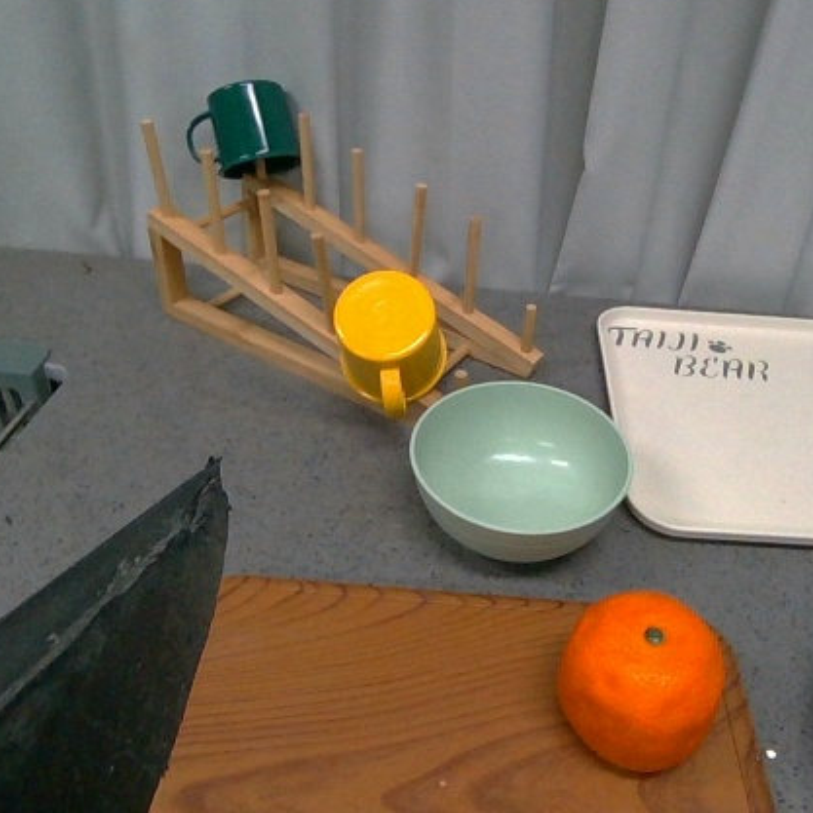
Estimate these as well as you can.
Which way should the camera pan to push the orange at pixel x=640, y=685 out of the frame as quickly as possible: right or left? Answer in JSON.
=> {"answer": "left"}
To set a cup down as far from the orange at pixel x=640, y=685 as possible, which side of the image should it go on, left or right? Answer in JSON.
=> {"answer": "left"}
